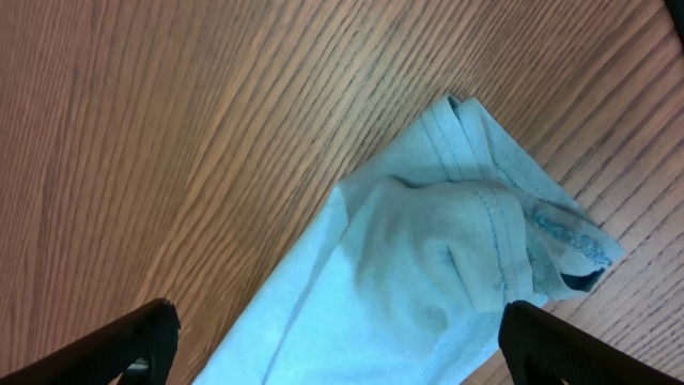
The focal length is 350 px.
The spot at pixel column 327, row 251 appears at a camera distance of eight inches.
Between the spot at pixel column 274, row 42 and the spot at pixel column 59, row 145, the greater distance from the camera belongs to the spot at pixel column 59, row 145.
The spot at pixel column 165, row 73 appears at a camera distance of nine inches.
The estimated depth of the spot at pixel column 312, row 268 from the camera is nine inches.
